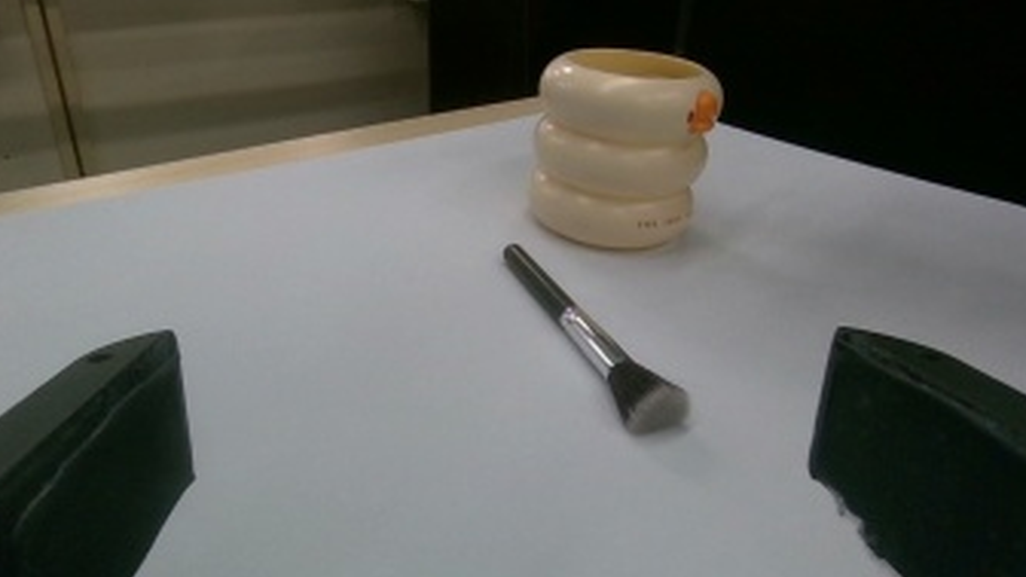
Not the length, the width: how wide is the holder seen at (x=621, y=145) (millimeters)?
96 millimeters.

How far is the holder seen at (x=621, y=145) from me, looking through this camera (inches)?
14.1 inches.

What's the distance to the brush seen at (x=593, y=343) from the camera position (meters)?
0.292 meters.

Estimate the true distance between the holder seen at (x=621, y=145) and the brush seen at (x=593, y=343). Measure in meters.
0.128 meters.

